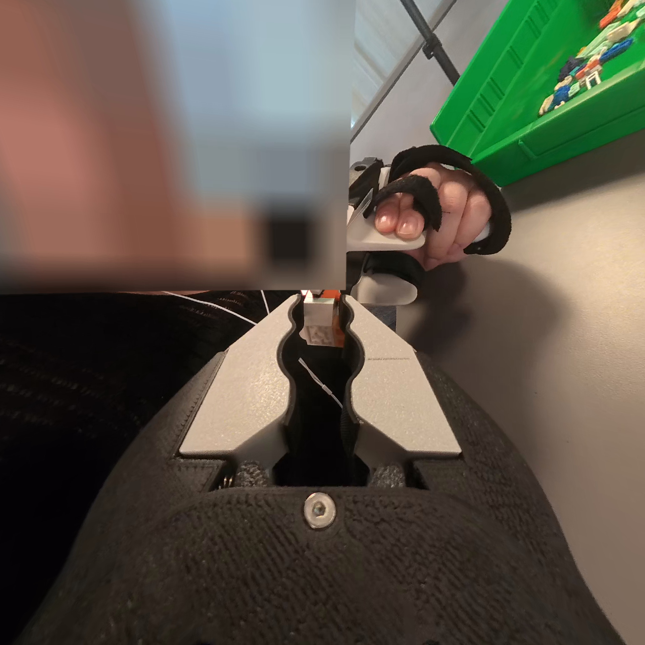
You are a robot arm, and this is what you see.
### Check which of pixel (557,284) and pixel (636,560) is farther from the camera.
Pixel (557,284) lies farther out.

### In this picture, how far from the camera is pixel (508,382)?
Approximately 17.3 cm.

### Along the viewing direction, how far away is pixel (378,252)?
Pixel (378,252) sits about 21.8 cm away.

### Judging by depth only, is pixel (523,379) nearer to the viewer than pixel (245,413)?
no

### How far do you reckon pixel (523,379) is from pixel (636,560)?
It's about 8.6 cm.

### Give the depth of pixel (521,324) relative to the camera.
Roughly 18.8 cm.

